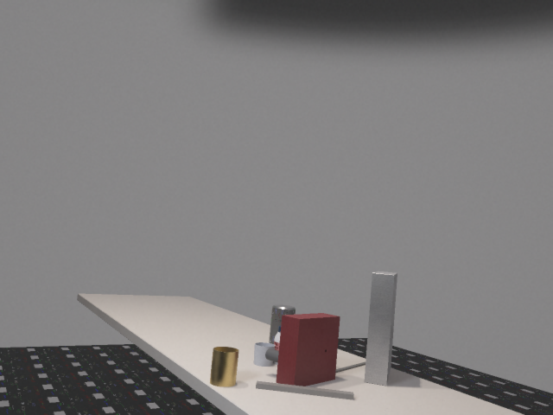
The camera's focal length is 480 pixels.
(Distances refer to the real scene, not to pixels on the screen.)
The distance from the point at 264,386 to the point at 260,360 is 7.3 inches.
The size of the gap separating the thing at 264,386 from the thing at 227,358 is 1.7 inches.
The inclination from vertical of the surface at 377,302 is 0 deg.
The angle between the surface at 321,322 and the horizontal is 90 deg.
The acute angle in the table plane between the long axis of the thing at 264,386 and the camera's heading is 85 deg.
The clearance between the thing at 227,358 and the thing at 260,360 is 6.1 inches.
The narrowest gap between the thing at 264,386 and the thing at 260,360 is 6.4 inches.
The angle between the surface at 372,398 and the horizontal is 0 deg.
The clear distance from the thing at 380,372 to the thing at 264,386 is 5.1 inches.
